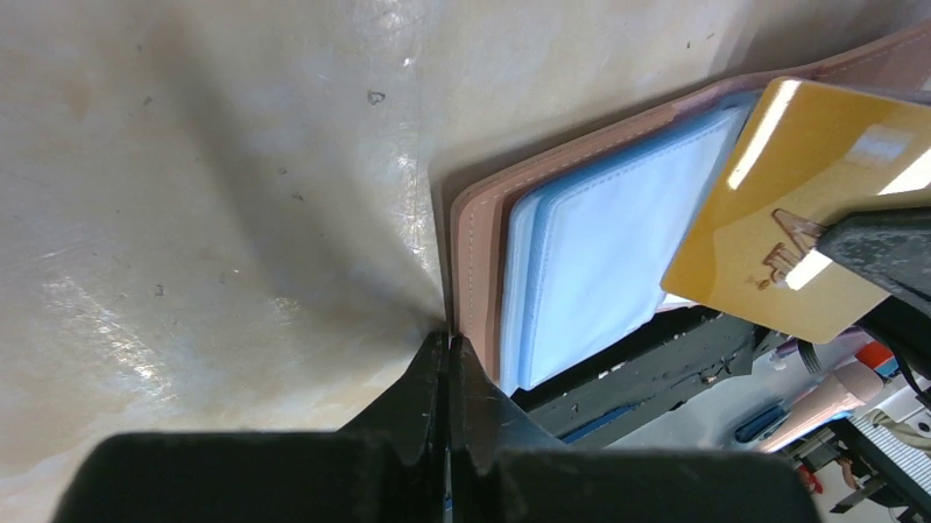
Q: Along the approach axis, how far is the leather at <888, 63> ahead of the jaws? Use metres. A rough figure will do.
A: 0.06 m
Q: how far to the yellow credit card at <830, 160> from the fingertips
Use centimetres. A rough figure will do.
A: 11 cm
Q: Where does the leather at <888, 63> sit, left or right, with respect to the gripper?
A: right
